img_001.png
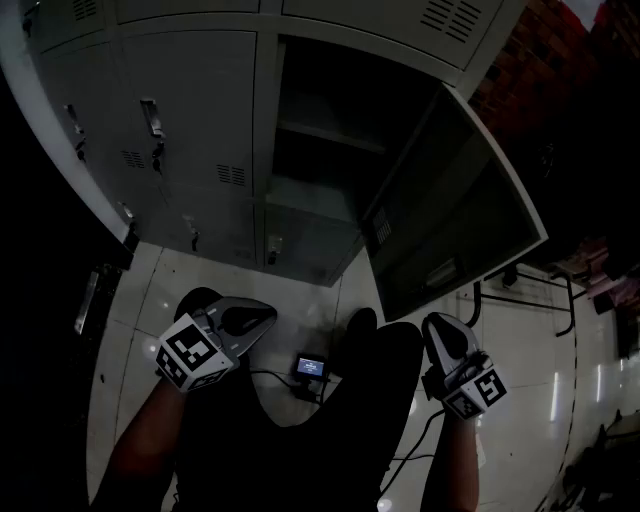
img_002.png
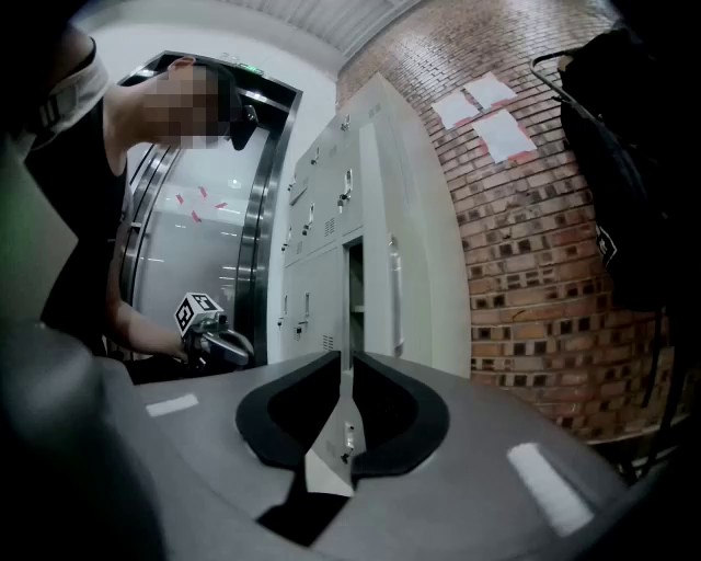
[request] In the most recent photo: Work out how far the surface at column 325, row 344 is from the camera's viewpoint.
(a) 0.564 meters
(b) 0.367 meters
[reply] (a)
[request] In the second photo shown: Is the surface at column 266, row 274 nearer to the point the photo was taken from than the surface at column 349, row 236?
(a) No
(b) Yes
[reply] (a)
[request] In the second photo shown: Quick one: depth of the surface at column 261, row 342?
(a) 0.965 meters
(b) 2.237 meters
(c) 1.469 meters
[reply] (a)
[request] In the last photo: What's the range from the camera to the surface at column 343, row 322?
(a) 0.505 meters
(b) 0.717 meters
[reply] (a)
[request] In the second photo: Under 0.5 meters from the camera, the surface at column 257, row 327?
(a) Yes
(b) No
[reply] (b)
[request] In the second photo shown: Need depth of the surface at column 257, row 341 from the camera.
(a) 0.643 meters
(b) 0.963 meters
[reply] (b)
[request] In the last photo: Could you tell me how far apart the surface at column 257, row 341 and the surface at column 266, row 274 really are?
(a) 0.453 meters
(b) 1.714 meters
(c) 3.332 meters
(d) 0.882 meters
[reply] (a)
